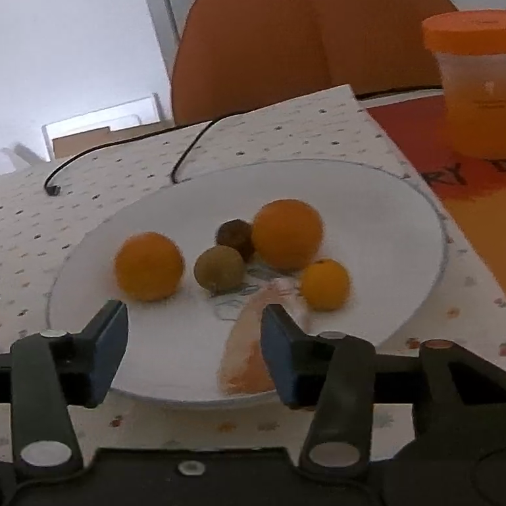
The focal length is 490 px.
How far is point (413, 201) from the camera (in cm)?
24.6
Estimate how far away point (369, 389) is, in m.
0.073
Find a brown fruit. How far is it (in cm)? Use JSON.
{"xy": [219, 270], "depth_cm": 26.4}
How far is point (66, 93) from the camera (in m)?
1.797
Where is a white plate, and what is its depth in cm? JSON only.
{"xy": [383, 231], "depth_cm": 25.3}
